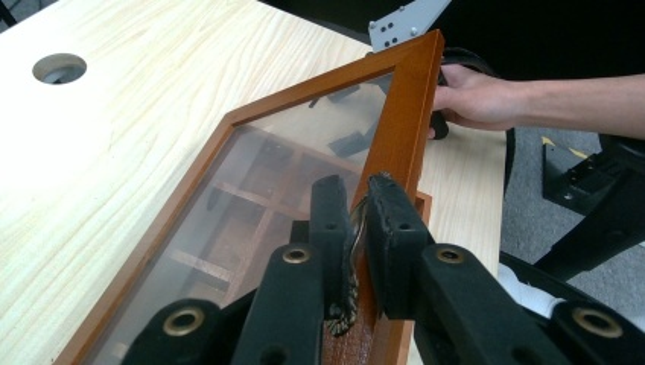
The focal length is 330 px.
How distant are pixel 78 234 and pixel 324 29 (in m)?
0.401

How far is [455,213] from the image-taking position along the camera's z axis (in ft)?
1.193

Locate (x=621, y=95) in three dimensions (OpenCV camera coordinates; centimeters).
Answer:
(28.2, -8.3, 31.0)

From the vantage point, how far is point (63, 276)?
0.258m

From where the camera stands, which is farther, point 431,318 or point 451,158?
point 451,158

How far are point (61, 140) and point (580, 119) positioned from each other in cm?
51.0

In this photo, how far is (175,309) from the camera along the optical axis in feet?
0.197

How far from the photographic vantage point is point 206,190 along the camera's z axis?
0.911 feet

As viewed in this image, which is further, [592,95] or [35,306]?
[592,95]

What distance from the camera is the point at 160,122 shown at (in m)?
0.349

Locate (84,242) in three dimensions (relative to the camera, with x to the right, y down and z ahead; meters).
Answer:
(-0.199, 0.050, 0.274)

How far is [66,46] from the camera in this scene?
1.239ft

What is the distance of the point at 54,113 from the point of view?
330mm

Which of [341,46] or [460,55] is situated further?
[341,46]

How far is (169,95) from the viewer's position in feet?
1.215

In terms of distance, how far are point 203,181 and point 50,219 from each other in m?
0.131

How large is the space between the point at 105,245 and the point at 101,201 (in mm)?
43

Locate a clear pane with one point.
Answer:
[251, 178]
